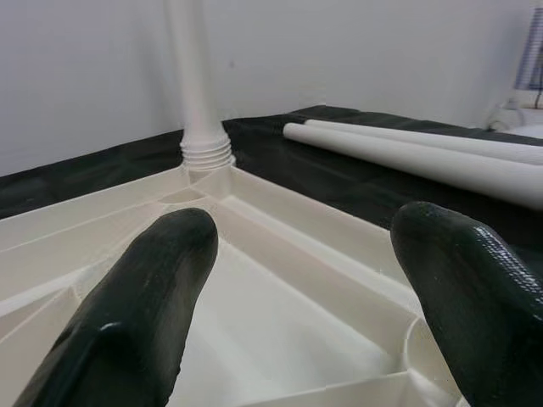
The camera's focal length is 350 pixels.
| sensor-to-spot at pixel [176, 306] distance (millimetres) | 69 |
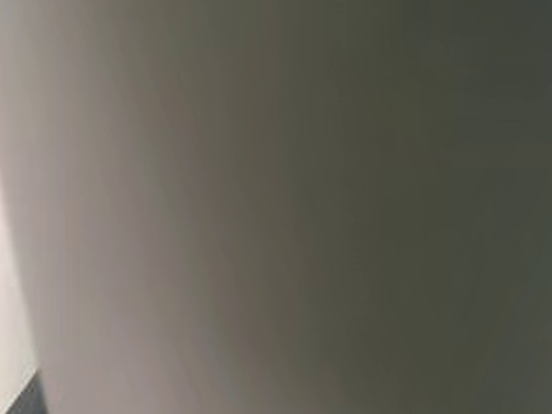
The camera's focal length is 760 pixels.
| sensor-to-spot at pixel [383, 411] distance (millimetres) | 53 |
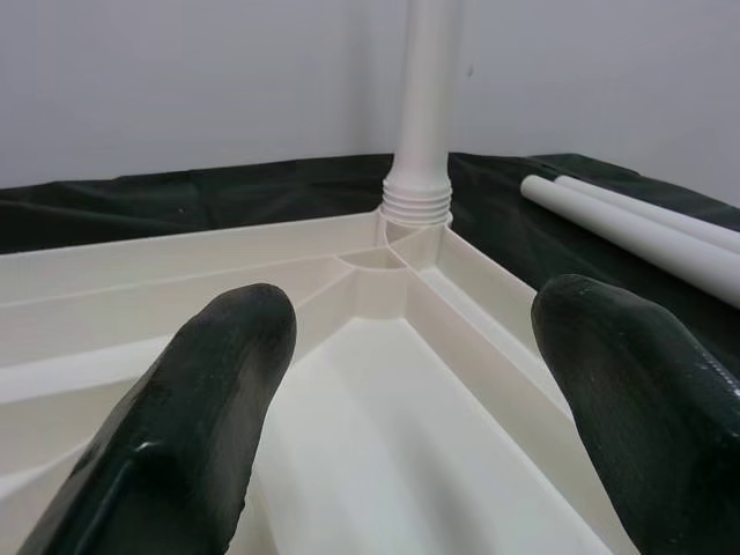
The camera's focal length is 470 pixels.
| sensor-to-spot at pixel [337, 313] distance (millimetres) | 254 |
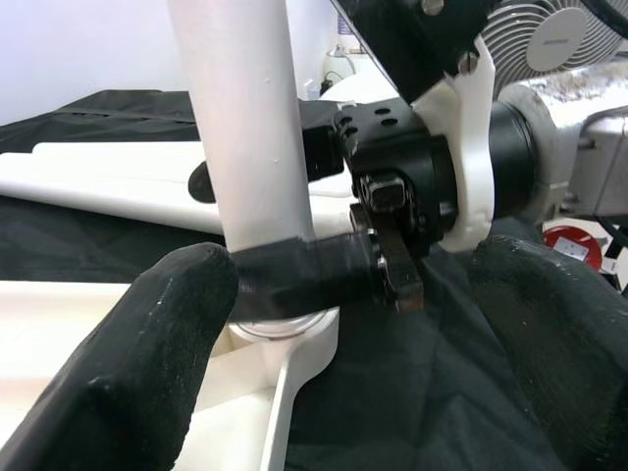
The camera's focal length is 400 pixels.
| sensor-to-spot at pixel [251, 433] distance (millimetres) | 155 |
